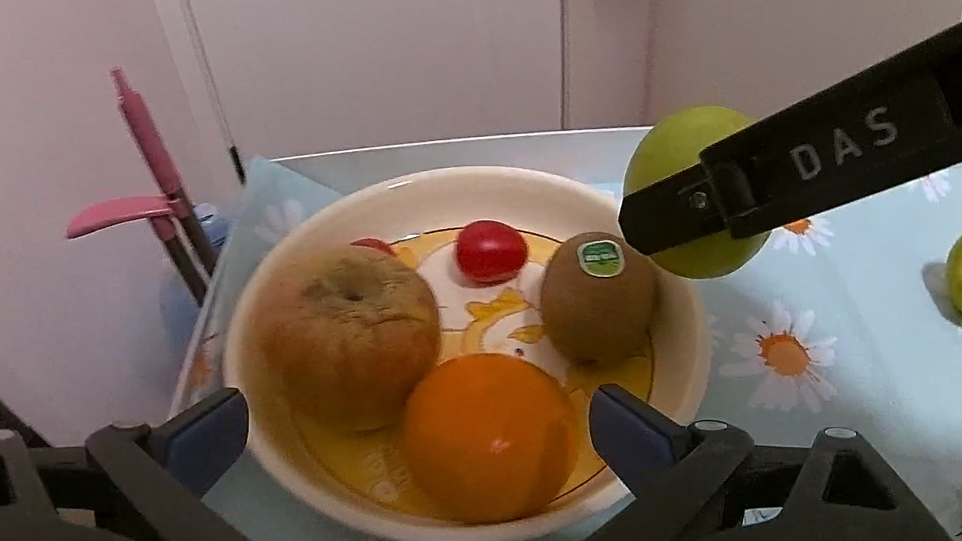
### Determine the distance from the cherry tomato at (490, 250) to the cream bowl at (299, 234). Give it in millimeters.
94 mm

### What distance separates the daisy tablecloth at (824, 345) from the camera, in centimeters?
23.9 cm

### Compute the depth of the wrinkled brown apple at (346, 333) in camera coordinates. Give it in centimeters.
19.8 cm

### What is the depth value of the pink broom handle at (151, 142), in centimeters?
42.8 cm

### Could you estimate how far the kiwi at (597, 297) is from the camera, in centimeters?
23.0 cm

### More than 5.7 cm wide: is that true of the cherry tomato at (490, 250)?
No

